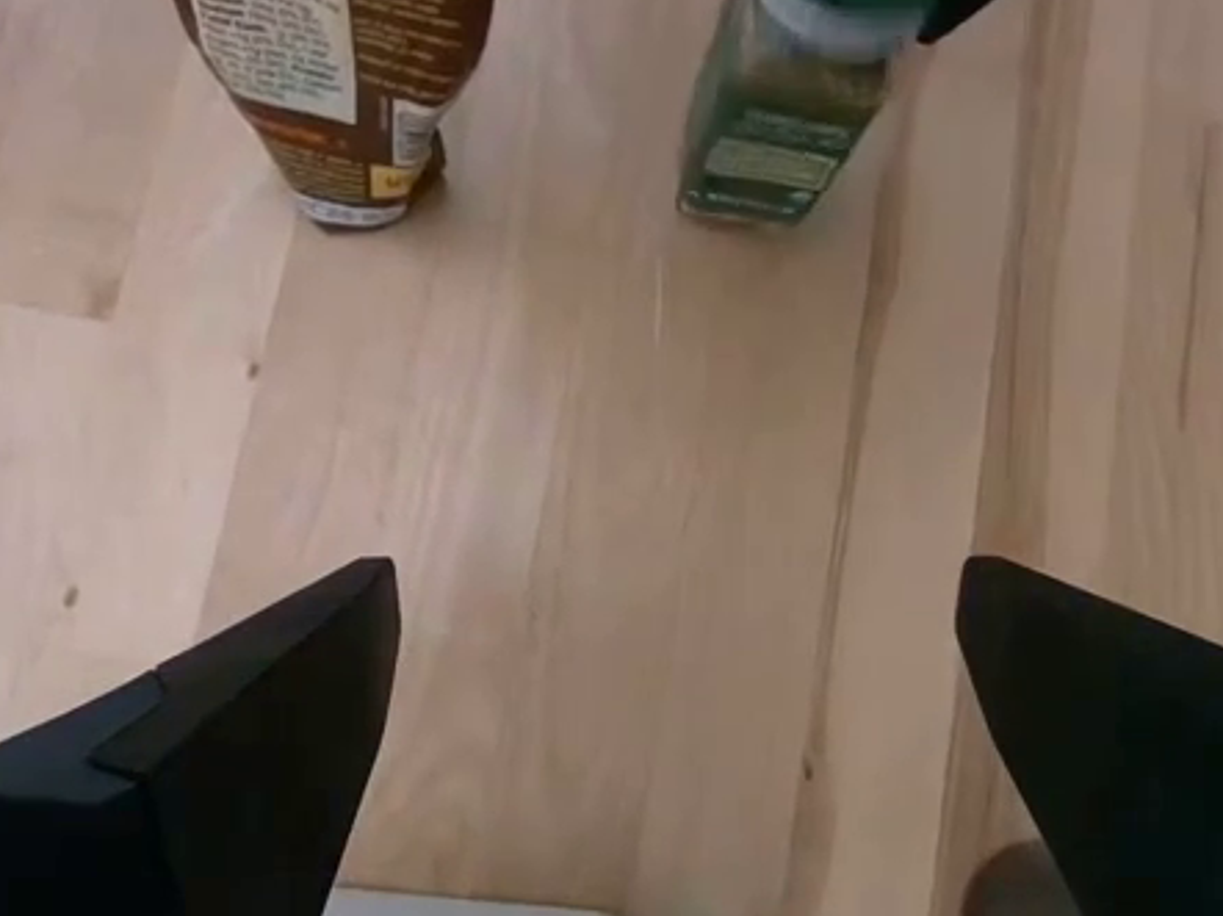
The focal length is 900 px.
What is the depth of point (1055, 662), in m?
0.09
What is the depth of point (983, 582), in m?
0.10
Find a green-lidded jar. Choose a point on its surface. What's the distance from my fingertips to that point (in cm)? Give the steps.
Where the fingertips would meet: at (674, 611), depth: about 11.0 cm
Green-lidded jar: at (825, 4), depth: about 19.9 cm
Ahead = object depth - fingertip depth = 19.9 - 11.0 = 8.9 cm
Right of the fingertips: about 4.2 cm
Down from the fingertips: about -12.0 cm
Total distance = sqrt(ahead^2 + right^2 + down^2) = sqrt(8.9^2 + 4.2^2 + (-12.0)^2) = 15.5 cm
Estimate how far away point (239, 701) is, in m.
0.07
